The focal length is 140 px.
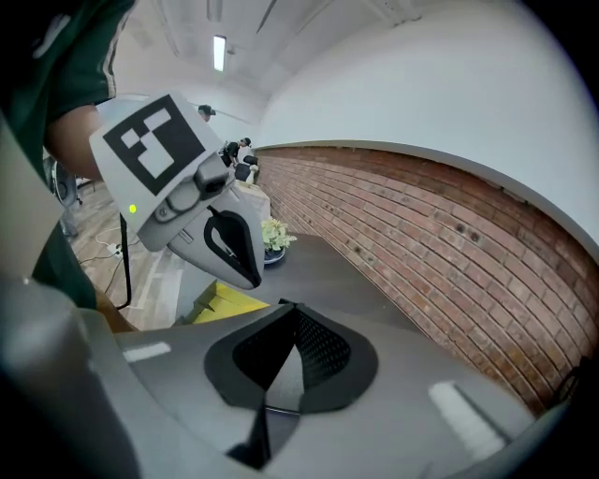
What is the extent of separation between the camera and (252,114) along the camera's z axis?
306.4 cm

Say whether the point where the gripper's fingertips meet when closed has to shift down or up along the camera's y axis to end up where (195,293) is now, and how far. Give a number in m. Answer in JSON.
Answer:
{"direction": "down", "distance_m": 0.085}

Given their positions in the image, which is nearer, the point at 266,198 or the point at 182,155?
the point at 182,155

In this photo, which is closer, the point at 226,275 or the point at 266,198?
the point at 226,275

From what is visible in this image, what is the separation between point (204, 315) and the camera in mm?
253

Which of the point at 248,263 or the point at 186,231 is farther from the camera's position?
the point at 248,263

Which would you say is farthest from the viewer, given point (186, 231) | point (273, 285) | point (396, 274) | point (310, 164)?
point (310, 164)

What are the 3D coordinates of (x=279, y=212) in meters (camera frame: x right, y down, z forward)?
(-0.236, -0.285, 1.715)

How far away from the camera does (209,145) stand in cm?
10.4

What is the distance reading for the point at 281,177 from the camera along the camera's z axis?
5.981 feet

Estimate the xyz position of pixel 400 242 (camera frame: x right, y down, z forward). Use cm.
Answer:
(50.1, 3.4, 61.1)

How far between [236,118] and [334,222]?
406.7 cm

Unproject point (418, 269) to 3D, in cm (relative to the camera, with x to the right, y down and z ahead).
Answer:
(54.5, 15.4, 51.9)

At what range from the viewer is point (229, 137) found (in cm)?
310.1

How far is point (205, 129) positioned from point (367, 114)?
99.9cm

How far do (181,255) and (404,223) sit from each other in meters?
0.806

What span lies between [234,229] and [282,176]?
1822 millimetres

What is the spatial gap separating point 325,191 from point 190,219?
1091mm

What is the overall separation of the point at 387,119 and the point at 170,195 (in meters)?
0.954

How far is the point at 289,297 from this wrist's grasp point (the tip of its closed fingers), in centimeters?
32.7

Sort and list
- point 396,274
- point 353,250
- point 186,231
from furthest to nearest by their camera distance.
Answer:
point 353,250, point 396,274, point 186,231

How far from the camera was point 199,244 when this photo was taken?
0.400 feet

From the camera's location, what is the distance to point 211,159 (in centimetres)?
10.9

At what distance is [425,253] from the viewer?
50.7cm

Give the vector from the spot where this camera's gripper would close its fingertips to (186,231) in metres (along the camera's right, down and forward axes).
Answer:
(-0.101, -0.057, 0.010)

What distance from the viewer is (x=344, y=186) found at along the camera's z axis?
0.940 m

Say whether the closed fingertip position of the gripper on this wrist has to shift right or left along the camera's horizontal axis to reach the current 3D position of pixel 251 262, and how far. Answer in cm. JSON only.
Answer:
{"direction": "left", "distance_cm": 4.9}
